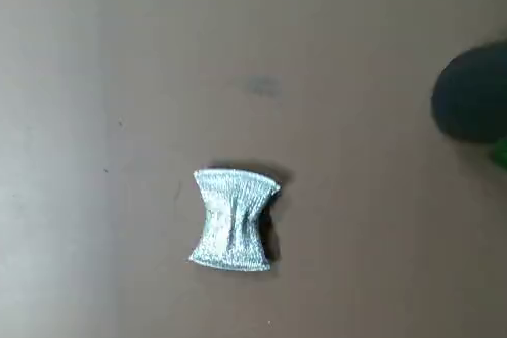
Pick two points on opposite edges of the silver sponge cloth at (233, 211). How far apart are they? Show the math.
Physical size ~ 11.8 cm
Endpoints: (228, 269), (238, 169)
Apparent size = sqrt((238 - 228)**2 + (269 - 169)**2) = 100 px
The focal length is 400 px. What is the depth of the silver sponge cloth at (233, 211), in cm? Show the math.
Depth = focal length * physical size / apparent size = 400 * 11.8 / 100 = 47.2 cm
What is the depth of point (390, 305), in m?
0.493
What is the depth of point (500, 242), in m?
0.466
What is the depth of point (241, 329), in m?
0.508
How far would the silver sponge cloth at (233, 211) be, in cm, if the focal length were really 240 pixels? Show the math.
Depth = focal length * physical size / apparent size = 240 * 11.8 / 100 = 28.3 cm
